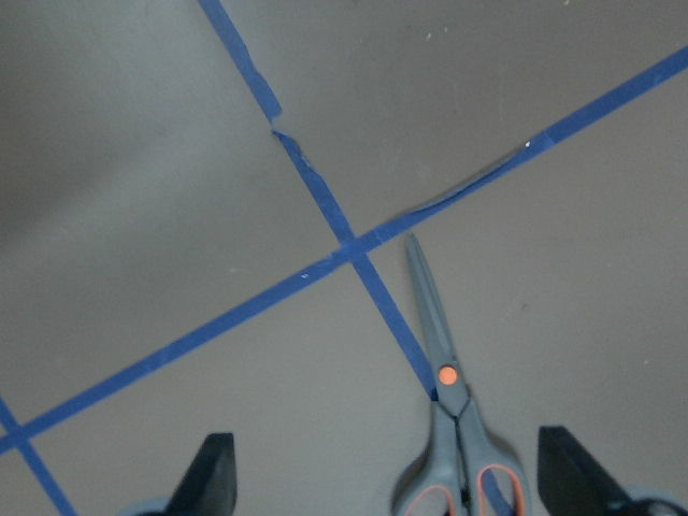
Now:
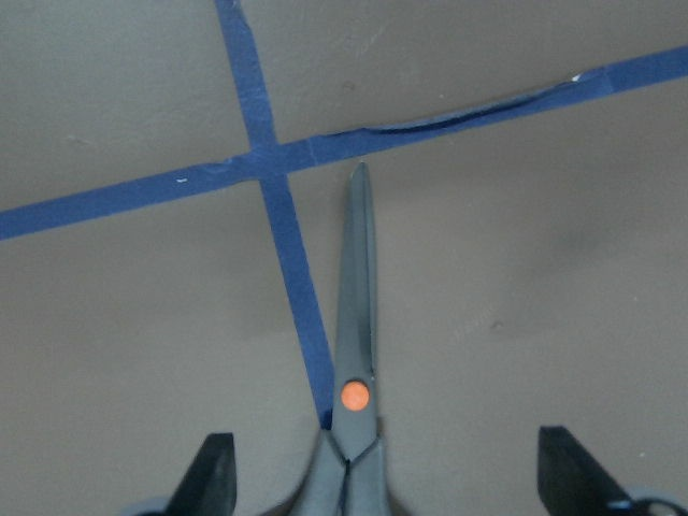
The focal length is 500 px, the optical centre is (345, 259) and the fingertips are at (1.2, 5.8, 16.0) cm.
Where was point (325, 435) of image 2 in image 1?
[435, 404]
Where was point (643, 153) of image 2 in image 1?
[585, 175]
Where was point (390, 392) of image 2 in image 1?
[469, 367]
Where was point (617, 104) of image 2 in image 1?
[559, 150]
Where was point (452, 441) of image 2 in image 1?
[517, 386]
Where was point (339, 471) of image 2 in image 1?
[451, 424]
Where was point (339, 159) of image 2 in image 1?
[396, 235]
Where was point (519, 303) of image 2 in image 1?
[535, 289]
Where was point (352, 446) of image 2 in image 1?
[455, 407]
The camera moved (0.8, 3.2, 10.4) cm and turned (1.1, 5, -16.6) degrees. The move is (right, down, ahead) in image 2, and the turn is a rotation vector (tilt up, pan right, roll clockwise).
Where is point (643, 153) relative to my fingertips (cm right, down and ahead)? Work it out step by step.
Match in image 1: (585, 175)
Lens distortion: small
Corrected for the turn = (585, 175) rotated by (-1.1, -5, 16.6) degrees = (545, 251)
Disparity in x = 545 - 643 = -98 px
Pixels from centre = 545 - 345 = 200 px
Depth = (focal length * move right - pixels from centre * move ahead) / disparity = (500 * 0.8 - 200 * 10.4) / (-98) = (400 - 2080) / (-98) = -1680 / (-98) = 17.1 cm
Right of the camera = (x - centre x) * depth / focal length = (643 - 345) * 17.1 / 500 = 10.2 cm
Down from the camera = (y - centre y) * depth / focal length = (153 - 259) * 17.1 / 500 = -3.6 cm
Offset = (right, down, depth) - fingertips = (10.2, -3.6, 17.1) - (1.2, 5.8, 16.0) = (9.0, -9.4, 1.1) cm
Is that point where the fingertips would close? no
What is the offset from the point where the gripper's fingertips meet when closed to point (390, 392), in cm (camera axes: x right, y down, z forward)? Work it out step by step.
Match in image 1: (469, 367)
Lens distortion: small
Corrected for the turn = (469, 367) rotated by (-1.1, -5, 16.6) degrees = (388, 400)
Disparity in y = 400 - 392 = 8 px, too small to triangulate
Depth by eye: about 18.4 cm
Right of the camera = (x - centre x) * depth / focal length = (390 - 345) * 18.4 / 500 = 1.7 cm
Down from the camera = (y - centre y) * depth / focal length = (392 - 259) * 18.4 / 500 = 4.9 cm
Offset = (right, down, depth) - fingertips = (1.7, 4.9, 18.4) - (1.2, 5.8, 16.0) = (0.5, -0.9, 2.4) cm
Is that point where the fingertips would close? no
